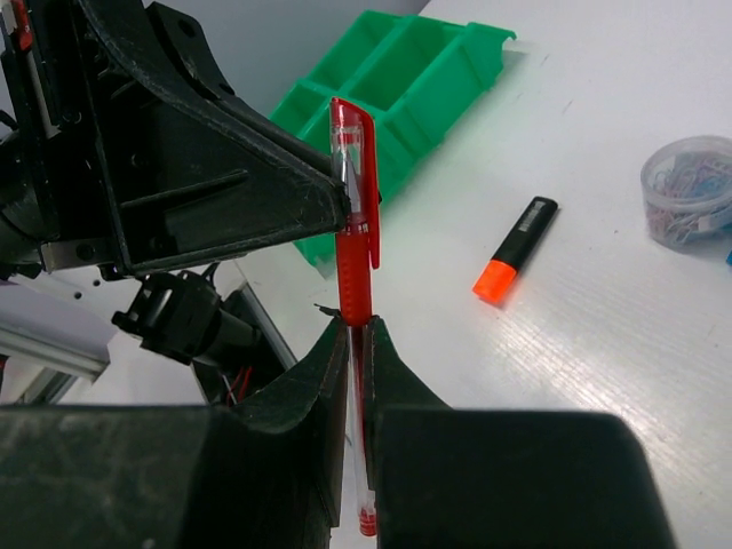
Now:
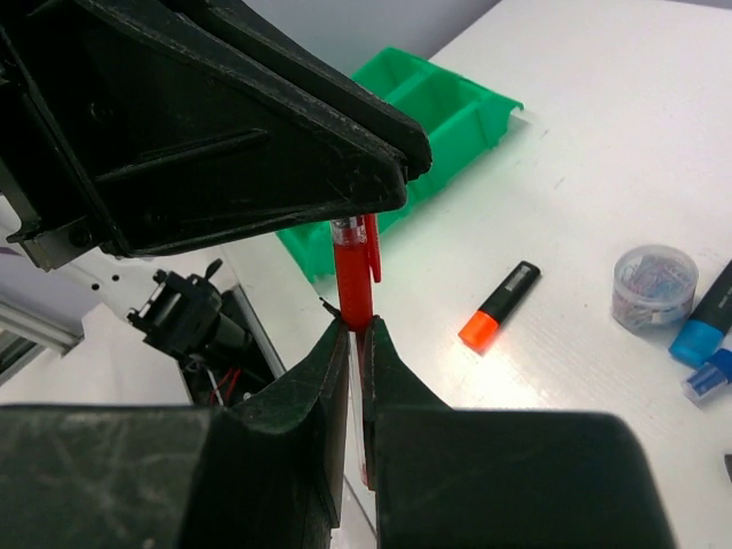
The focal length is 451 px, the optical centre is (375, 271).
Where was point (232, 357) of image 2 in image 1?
[242, 356]
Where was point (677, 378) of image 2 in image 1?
out of view
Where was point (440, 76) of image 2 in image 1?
[421, 24]
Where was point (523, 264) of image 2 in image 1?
[536, 200]
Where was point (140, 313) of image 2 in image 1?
[130, 316]
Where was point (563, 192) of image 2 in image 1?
[573, 115]
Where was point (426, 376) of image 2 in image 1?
[443, 343]
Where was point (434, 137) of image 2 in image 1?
[416, 86]
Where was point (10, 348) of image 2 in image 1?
[51, 383]
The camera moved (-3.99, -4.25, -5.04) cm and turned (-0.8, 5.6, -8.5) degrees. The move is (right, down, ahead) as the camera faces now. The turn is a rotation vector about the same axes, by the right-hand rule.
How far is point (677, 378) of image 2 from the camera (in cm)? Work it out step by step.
Match in image 1: out of view, so can't triangulate
Depth by eye ~ 35.7 cm
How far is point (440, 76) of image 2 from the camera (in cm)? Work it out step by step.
Match in image 1: (421, 24)
Lens distortion: small
Corrected for the turn = (421, 24) rotated by (0.8, -5.6, 8.5) degrees = (413, 24)
Parallax in y = 24 - 76 = -52 px
Pixels from centre = 24 - 271 = -247 px
Depth = (focal length * move down - pixels from centre * move ahead) / parallax = (451 * (-4.25) - (-247) * (-5.04)) / (-52) = (-1916.75 - 1244.88) / (-52) = -3161.63 / (-52) = 60.8 cm
